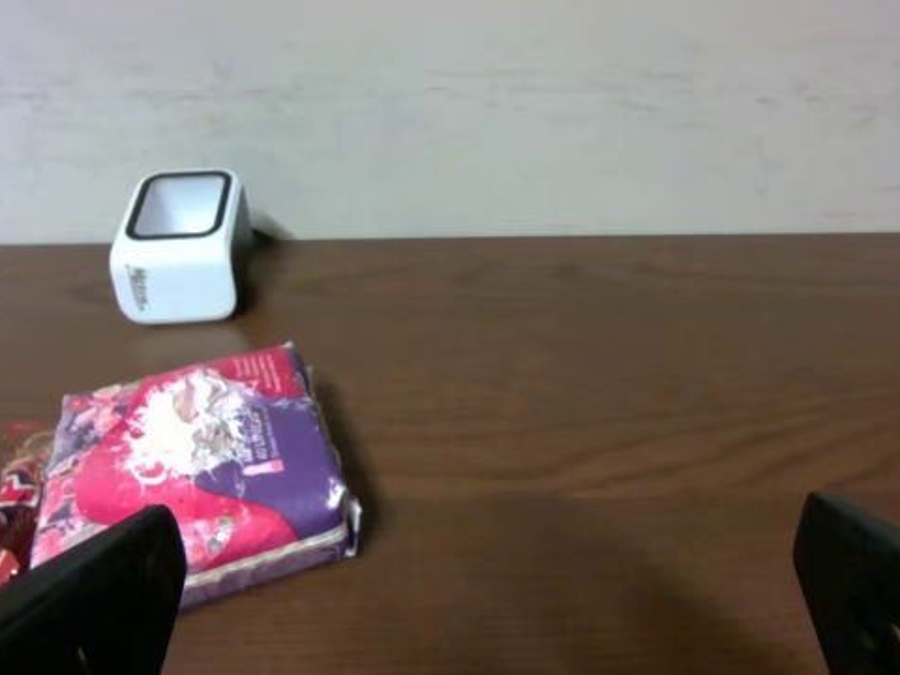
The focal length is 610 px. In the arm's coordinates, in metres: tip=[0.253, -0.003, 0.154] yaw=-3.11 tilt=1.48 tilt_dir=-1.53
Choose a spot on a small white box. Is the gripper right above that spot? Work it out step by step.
Small white box: at (180, 244)
Where the gripper would land: below the image
Error right in the image ~ -0.225 m
Error up in the image ~ 0.354 m
Image right, in the arm's axes = (cos(yaw), sin(yaw)) = (cos(-3.11), sin(-3.11)) = (-1.000, -0.032)
Image up, in the arm's axes = (-sin(yaw), cos(yaw)) = (0.032, -1.000)
Move = error right * image right + error up * image up = -0.225 * (-1.000, -0.032) + 0.354 * (0.032, -1.000) = (0.236, -0.347) m
Target = tip + move = (0.253, -0.003) + (0.236, -0.347) = (0.489, -0.350) m
Distance to move = sqrt(0.236**2 + (-0.347)**2) = 0.420 m
Lined up (within 0.02 m)? 0.420 >= 0.02, so no
